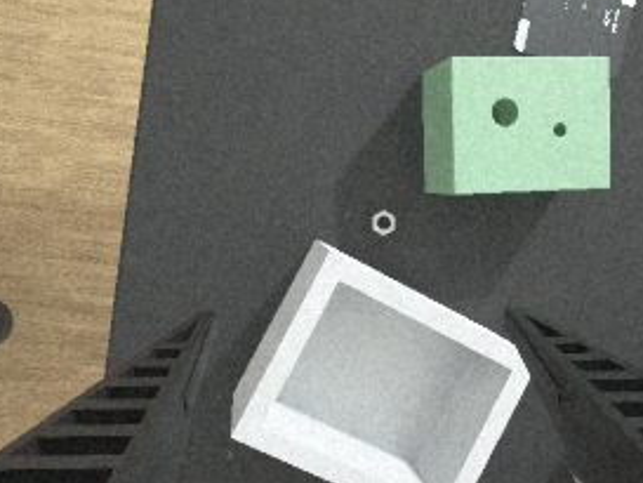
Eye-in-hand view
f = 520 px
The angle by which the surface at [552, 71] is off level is 0°.
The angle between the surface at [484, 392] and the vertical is 0°.
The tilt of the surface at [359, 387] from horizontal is 0°.
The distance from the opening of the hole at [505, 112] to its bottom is 16 mm.
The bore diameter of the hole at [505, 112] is 11 mm.
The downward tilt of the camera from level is 79°.
